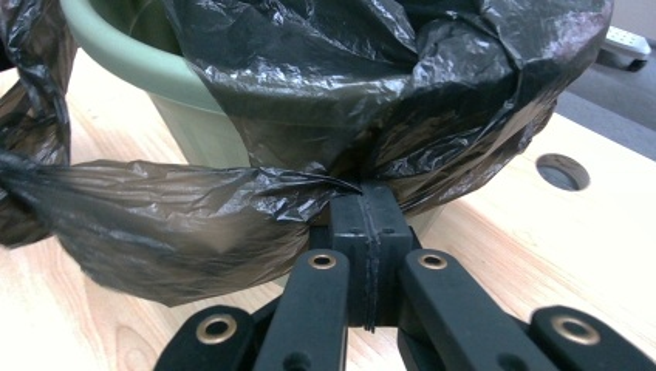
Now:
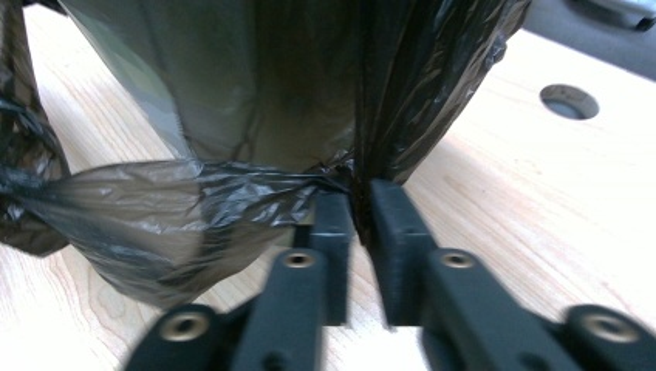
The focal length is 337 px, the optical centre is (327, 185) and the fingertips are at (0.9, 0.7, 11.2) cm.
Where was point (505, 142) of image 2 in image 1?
[503, 212]
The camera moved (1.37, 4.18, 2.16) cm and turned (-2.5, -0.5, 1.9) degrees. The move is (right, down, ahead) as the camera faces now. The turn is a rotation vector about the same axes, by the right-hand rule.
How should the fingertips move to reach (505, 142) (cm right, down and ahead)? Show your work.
In image 1: (503, 212)
Lens distortion: small
Corrected for the turn = (503, 212) rotated by (2.5, 0.5, -1.9) degrees = (507, 191)
Disparity in y = 191 - 142 = 49 px
Pixels from centre = 191 - 185 = 6 px
Depth = (focal length * move down - pixels from centre * move ahead) / disparity = (337 * 4.18 - 6 * 2.16) / 49 = (1408.66 - 12.96) / 49 = 1395.7 / 49 = 28.5 cm
Right of the camera = (x - centre x) * depth / focal length = (505 - 327) * 28.5 / 337 = 15.1 cm
Down from the camera = (y - centre y) * depth / focal length = (142 - 185) * 28.5 / 337 = -3.6 cm
Offset = (right, down, depth) - fingertips = (15.1, -3.6, 28.5) - (0.9, 0.7, 11.2) = (14.2, -4.3, 17.3) cm
Would closing now pinch that exact spot? no
